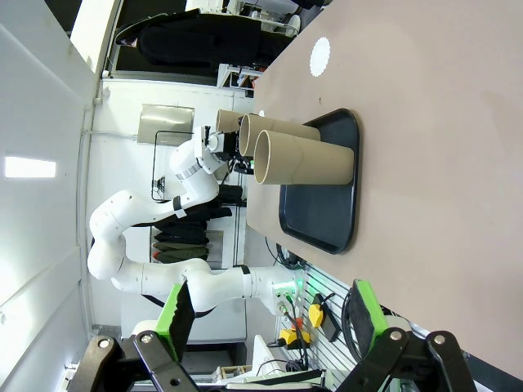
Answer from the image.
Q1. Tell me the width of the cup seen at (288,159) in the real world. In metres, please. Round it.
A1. approximately 0.07 m

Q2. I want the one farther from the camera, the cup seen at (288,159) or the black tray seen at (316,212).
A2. the black tray

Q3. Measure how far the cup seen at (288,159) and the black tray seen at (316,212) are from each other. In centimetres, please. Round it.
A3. approximately 21 cm

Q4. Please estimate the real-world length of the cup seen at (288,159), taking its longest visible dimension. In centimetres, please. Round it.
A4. approximately 17 cm

